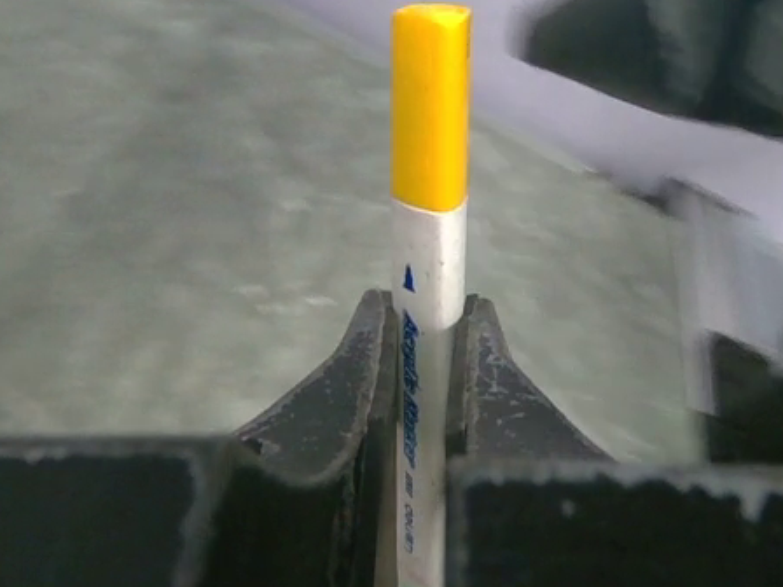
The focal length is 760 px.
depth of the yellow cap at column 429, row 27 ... 10.6 cm
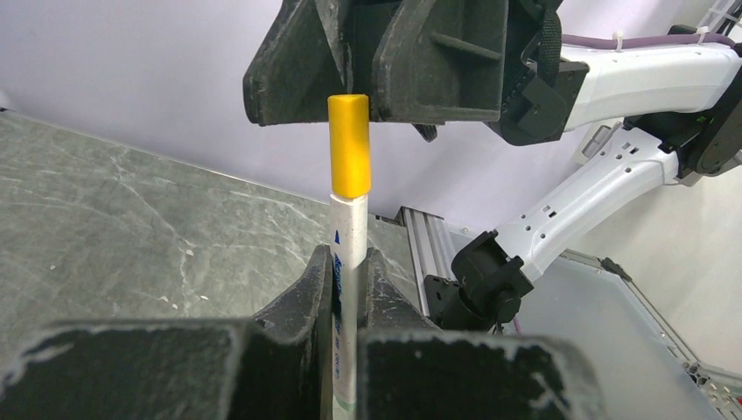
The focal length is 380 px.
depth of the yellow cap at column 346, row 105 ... 10.8 cm
